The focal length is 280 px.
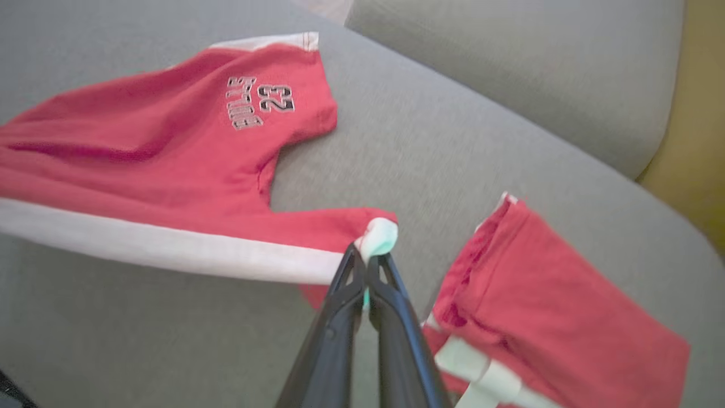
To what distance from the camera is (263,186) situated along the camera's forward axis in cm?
23.7

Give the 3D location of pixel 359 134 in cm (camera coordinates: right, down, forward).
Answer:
(-0.4, -9.6, 29.0)

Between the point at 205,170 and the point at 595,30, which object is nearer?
the point at 205,170

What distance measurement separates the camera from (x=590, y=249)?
277mm

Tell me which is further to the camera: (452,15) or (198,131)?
(452,15)

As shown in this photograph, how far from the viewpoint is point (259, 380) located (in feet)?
0.680

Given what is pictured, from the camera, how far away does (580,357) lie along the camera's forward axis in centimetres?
19.8

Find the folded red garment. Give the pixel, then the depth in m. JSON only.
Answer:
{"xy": [544, 300], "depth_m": 0.203}

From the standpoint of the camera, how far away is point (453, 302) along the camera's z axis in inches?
8.39

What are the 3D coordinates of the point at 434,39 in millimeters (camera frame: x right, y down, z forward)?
(112, -292, 432)

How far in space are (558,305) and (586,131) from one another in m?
0.341

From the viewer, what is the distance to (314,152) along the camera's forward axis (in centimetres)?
27.4

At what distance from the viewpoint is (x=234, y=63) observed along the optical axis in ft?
0.871

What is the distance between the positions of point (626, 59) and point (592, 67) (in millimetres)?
88

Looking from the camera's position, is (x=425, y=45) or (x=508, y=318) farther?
(x=425, y=45)

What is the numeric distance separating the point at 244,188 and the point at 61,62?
298mm

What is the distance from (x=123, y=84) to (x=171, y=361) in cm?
23.8

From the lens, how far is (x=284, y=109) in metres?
0.267
